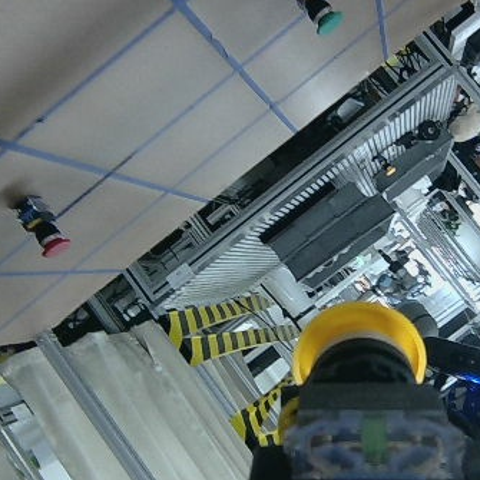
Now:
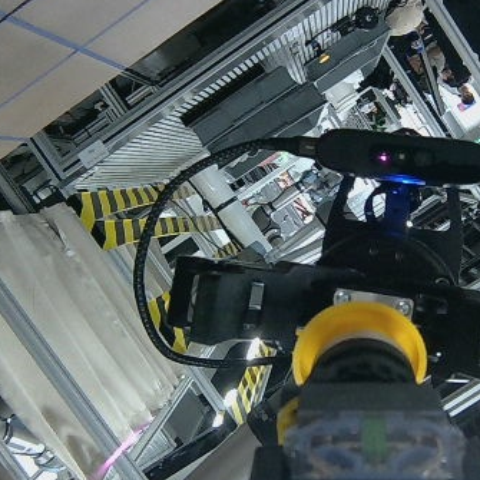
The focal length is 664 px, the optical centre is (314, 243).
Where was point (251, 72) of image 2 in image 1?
[322, 190]
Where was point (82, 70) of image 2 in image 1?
[171, 208]
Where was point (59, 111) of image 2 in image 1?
[151, 243]
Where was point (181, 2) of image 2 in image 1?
[256, 141]
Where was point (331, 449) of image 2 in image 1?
moved
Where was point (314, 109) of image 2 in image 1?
[384, 219]
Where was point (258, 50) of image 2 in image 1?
[328, 170]
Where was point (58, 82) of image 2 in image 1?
[150, 220]
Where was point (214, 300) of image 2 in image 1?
hidden
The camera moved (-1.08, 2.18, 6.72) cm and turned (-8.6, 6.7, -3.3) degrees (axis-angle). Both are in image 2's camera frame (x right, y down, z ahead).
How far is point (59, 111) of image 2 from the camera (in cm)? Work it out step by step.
Match in image 1: (151, 243)
Lens distortion: small
With the camera's turn undone = (151, 243) rotated by (8.6, -6.7, 3.3) degrees = (66, 128)
Disparity in y = 128 - 111 = 17 px
Pixels from centre = 128 - 243 = -115 px
Depth = (focal length × move down - pixels from centre × move ahead) / disparity = (664 × 2.18 - (-115) × 6.72) / 17 = (1447.52 - (-772.8)) / 17 = 2220.32 / 17 = 130.6 cm
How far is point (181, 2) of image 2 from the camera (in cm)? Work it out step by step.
Match in image 1: (256, 141)
Lens distortion: small
With the camera's turn undone = (256, 141) rotated by (8.6, -6.7, 3.3) degrees = (182, 27)
Disparity in y = 27 - 2 = 25 px
Pixels from centre = 27 - 243 = -216 px
Depth = (focal length × move down - pixels from centre × move ahead) / disparity = (664 × 2.18 - (-216) × 6.72) / 25 = (1447.52 - (-1451.52)) / 25 = 2899.04 / 25 = 116.0 cm
